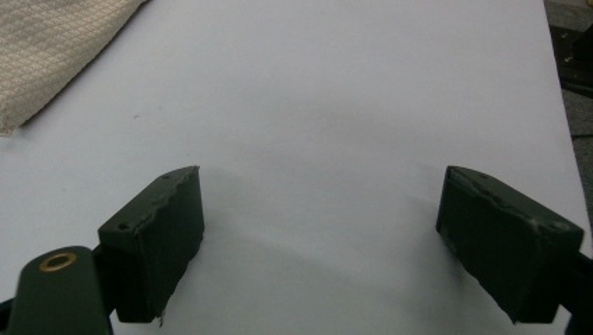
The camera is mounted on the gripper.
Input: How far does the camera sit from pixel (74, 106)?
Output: Around 0.13 meters
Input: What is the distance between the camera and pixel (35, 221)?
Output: Around 0.11 meters
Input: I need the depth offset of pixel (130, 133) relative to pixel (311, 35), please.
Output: Around -0.03 meters
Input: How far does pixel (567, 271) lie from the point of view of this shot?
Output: Around 0.06 meters
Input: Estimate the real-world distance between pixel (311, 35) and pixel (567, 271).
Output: Around 0.14 meters
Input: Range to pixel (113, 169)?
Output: Around 0.12 meters
